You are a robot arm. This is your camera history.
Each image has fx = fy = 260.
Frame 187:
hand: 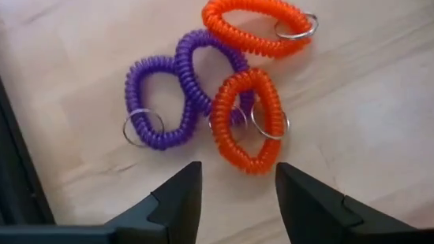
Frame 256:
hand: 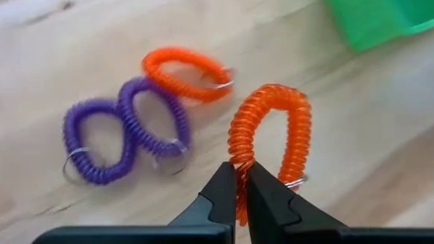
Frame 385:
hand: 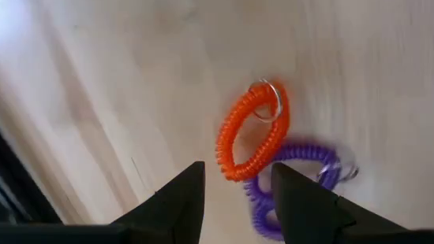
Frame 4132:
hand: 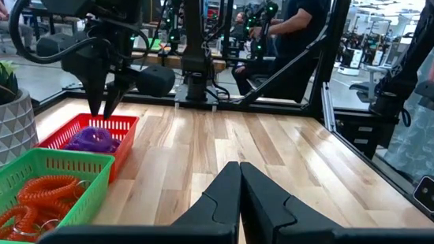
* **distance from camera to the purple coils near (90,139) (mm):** 416
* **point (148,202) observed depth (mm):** 349
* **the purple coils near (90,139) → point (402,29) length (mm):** 4241
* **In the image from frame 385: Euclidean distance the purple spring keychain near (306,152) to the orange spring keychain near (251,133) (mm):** 35
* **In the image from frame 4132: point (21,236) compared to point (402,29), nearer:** point (21,236)
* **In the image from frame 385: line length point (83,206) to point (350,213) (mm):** 237
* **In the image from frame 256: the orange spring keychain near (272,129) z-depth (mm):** 195
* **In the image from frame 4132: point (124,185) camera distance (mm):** 381
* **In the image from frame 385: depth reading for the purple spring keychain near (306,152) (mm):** 152
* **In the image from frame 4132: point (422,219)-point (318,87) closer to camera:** point (422,219)
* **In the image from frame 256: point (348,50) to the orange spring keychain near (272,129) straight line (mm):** 98
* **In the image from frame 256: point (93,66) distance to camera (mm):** 188
